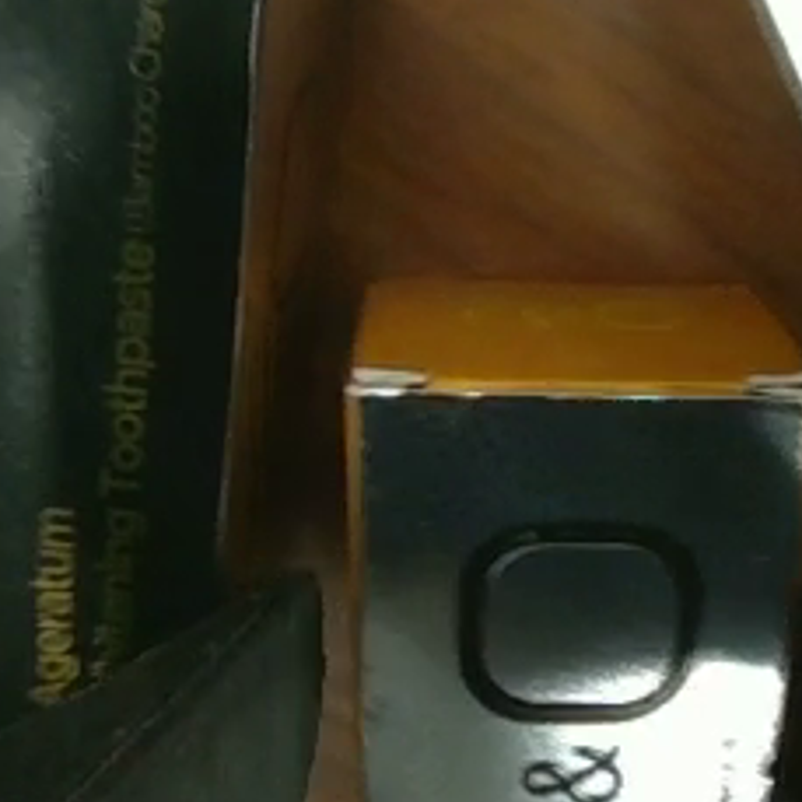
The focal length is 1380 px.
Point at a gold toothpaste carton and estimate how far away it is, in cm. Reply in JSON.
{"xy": [579, 460], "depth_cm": 13.9}
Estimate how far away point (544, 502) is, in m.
0.14
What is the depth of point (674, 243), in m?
0.17
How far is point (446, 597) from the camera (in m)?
0.14
